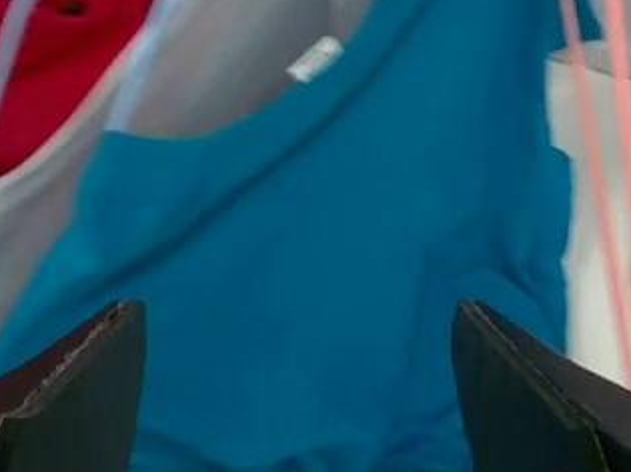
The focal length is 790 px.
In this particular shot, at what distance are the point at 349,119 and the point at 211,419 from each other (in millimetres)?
157

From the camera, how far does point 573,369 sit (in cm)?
10.7

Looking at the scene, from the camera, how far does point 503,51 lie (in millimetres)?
456

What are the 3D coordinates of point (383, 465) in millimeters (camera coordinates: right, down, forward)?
(43, 146, 505)

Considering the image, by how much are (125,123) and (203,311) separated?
88mm

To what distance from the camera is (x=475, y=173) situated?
19.44 inches

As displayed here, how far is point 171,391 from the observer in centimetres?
34.4

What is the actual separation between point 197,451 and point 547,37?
32.0cm

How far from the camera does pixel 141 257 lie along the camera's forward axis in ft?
0.97

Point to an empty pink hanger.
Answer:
(599, 31)

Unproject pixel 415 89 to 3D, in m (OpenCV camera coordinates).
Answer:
(0.052, -0.077, 0.412)

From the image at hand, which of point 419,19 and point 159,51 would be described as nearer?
point 159,51

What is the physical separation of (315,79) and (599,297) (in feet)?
1.14

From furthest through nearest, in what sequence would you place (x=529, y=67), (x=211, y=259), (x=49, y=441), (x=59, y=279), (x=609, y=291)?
(x=609, y=291) → (x=529, y=67) → (x=211, y=259) → (x=59, y=279) → (x=49, y=441)

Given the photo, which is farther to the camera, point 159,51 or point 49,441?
point 159,51

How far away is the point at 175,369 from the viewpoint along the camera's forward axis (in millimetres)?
340

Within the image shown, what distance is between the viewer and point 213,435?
0.37 meters

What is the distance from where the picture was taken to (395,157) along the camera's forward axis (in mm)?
423
